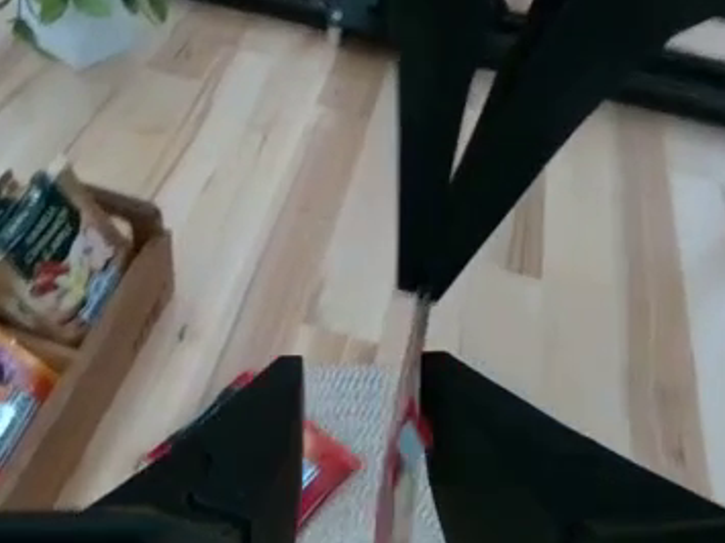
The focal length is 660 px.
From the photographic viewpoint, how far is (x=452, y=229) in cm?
12.3

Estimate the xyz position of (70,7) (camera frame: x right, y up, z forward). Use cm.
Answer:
(-18.6, 16.8, 40.5)

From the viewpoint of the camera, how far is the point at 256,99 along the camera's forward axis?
0.485 meters

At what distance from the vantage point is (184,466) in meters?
0.067

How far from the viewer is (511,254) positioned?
0.424 meters

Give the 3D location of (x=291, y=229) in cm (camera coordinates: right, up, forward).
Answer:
(-4.5, 2.6, 40.7)

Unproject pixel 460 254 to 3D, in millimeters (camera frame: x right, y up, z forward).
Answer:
(18, 3, 125)

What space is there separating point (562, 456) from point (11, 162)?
424 mm

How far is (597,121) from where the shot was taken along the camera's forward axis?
20.95 inches

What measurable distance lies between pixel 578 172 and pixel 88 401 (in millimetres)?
364

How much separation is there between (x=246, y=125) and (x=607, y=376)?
0.284 meters

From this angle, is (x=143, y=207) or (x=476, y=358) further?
(x=476, y=358)

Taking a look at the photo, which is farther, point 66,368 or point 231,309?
point 231,309

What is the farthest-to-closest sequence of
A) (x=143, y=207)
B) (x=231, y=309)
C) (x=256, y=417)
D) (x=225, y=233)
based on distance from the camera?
(x=225, y=233)
(x=231, y=309)
(x=143, y=207)
(x=256, y=417)

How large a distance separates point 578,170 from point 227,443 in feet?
1.505

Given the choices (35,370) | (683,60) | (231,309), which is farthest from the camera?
(683,60)

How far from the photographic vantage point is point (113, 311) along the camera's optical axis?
0.295 metres

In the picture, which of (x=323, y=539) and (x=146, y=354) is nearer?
(x=323, y=539)

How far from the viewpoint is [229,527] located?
55mm

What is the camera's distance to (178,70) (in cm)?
49.2

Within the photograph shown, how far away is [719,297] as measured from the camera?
430 mm

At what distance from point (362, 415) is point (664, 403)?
169 mm

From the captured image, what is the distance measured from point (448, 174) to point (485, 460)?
0.184ft
